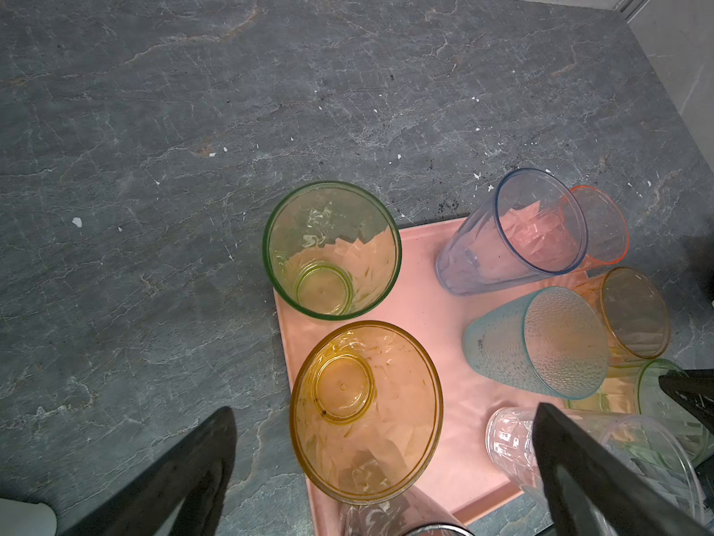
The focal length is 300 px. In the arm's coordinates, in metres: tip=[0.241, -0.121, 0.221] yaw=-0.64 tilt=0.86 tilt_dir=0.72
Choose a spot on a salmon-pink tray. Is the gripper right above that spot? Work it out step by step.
Salmon-pink tray: at (462, 481)
Spot straight below the gripper: (331, 395)
Gap right in the picture ≈ 0.131 m
Gap up in the picture ≈ -0.074 m
Picture right, in the arm's axes = (cos(yaw), sin(yaw)) = (cos(-0.64), sin(-0.64)) = (0.802, -0.597)
Picture up, in the arm's axes = (-sin(yaw), cos(yaw)) = (0.597, 0.802)
Move = gap right · picture right + gap up · picture up = 0.131 · (0.802, -0.597) + (-0.074) · (0.597, 0.802) = (0.061, -0.138) m
Goal = tip + move = (0.241, -0.121) + (0.061, -0.138) = (0.302, -0.259) m
Length of the move = √(0.061² + (-0.138)²) = 0.151 m
Lined up (within 0.02 m)? 0.151 ≥ 0.02, so no
